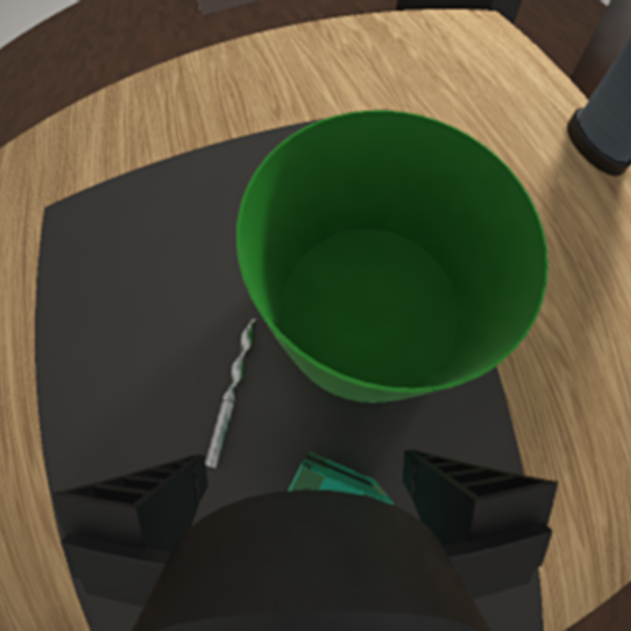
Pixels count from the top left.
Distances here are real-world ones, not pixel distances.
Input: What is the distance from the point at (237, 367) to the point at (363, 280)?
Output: ~10.9 cm
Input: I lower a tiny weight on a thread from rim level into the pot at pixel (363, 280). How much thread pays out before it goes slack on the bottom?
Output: ~11.9 cm
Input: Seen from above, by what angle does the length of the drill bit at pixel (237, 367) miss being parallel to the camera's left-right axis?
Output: ~75 deg
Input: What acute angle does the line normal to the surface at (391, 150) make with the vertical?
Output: ~89 deg
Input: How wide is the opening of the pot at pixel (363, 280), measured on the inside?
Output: ~13.5 cm
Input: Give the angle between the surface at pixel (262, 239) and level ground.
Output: ~89 deg
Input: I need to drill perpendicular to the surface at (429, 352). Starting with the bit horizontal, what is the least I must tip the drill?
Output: ~90 deg
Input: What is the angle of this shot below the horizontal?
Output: ~73 deg
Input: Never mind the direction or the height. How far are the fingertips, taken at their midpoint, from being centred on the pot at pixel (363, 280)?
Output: ~10.7 cm
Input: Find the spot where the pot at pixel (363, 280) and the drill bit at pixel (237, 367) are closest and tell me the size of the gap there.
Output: ~1.5 cm
